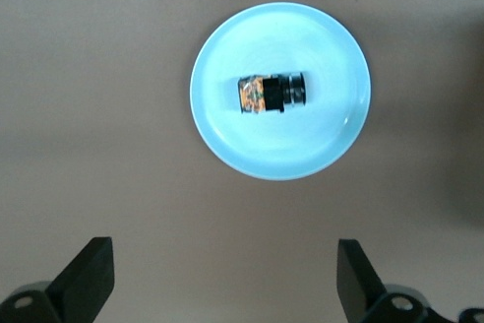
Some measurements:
Input: Tell the distance of the fingers tips to the plate at (226, 137).
Output: approx. 25.8 cm
